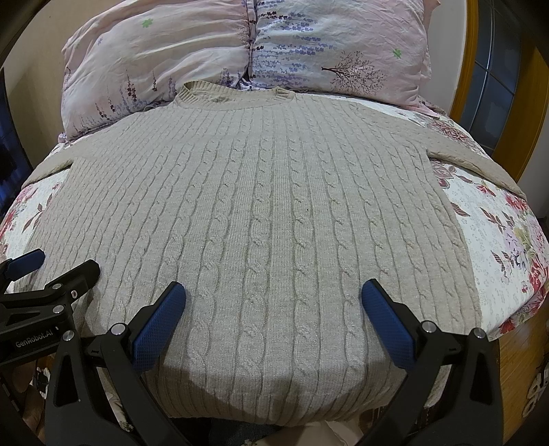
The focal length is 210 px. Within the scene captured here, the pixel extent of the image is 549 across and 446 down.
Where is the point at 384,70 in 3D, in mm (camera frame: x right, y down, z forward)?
(225, -315, 305)

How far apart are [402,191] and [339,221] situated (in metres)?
0.078

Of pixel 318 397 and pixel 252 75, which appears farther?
pixel 252 75

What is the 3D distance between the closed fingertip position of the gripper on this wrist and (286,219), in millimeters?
43

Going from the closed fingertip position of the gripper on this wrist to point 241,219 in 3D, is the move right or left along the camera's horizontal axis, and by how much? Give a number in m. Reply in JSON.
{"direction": "left", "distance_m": 0.024}

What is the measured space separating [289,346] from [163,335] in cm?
6.1

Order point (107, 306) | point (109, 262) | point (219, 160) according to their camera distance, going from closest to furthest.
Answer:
point (107, 306)
point (109, 262)
point (219, 160)

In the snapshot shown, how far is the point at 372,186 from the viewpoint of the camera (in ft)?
0.551

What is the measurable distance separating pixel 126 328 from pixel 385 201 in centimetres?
18.8

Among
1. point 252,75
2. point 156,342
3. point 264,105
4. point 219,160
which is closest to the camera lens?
point 156,342

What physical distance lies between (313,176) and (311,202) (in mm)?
33

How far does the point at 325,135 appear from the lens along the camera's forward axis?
0.745ft

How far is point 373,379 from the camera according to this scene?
0.079 meters

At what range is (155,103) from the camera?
0.339 m

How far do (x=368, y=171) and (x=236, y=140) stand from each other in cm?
14.2

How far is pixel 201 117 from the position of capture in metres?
0.272

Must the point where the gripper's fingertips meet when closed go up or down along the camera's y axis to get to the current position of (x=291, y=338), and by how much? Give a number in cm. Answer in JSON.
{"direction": "down", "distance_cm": 2.1}

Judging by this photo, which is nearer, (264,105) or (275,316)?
(275,316)

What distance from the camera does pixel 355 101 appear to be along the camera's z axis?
355mm

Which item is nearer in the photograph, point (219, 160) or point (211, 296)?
point (211, 296)

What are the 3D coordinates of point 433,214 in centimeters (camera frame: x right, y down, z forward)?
(13.8, -0.8, 14.5)

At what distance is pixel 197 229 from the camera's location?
0.139 metres

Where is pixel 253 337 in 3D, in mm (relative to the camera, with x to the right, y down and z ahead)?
(-11, 57, 96)

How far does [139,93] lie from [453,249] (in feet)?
1.735

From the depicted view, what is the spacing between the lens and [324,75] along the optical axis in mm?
339

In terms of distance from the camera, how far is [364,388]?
0.255 feet

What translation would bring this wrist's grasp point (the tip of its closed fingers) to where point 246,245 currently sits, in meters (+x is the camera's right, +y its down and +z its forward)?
(-0.018, -0.023, 0.002)
